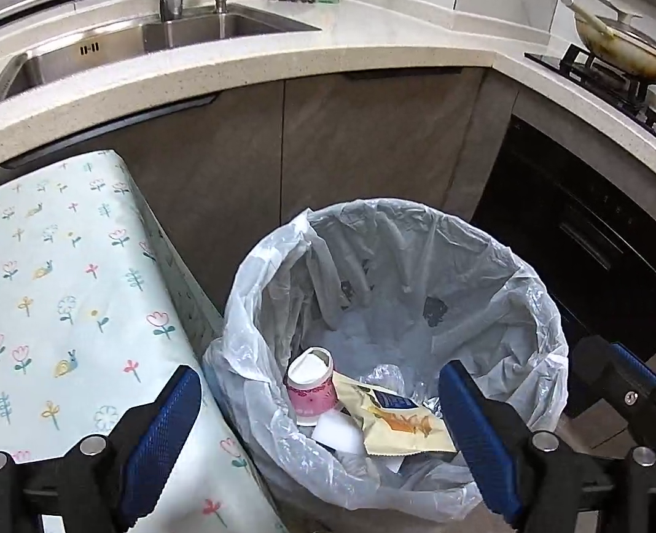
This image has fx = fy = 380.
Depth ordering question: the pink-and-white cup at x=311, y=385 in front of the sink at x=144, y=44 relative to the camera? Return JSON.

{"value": true}

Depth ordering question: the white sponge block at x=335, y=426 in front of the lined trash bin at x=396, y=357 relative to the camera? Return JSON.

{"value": true}

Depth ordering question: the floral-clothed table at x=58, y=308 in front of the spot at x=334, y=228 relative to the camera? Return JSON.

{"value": true}

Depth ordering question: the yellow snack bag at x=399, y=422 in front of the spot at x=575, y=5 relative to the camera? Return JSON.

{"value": true}

